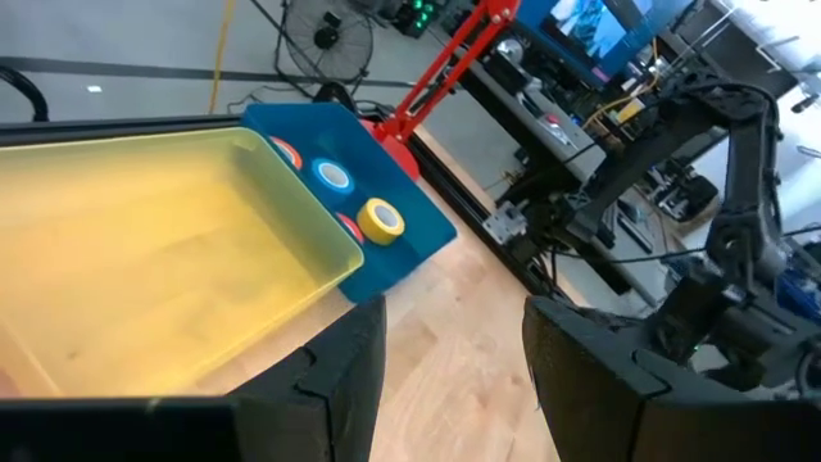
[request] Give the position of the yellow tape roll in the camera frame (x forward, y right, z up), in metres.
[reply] (0.532, -0.043, 0.016)
